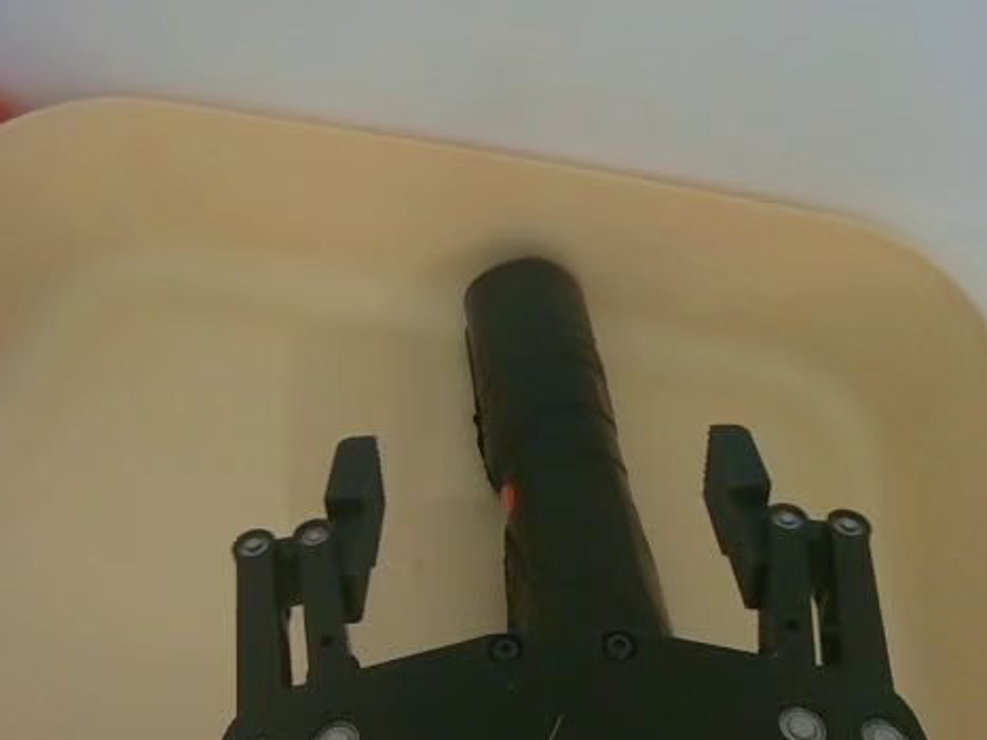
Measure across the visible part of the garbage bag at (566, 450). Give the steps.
Physical size ~ 4.4 cm
Opposite edges: (483, 464), (618, 442)
Size in pixels = sqrt((618 - 483)**2 + (464 - 442)**2) = 137 px
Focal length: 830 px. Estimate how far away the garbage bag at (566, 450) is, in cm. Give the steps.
Depth = focal length * physical size / size in pixels = 830 * 4.4 / 137 = 26.7 cm
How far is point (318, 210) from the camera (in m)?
0.324
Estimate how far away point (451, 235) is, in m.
0.327
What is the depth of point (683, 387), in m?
0.332
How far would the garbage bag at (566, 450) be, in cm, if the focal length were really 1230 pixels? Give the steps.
Depth = focal length * physical size / size in pixels = 1230 * 4.4 / 137 = 39.5 cm
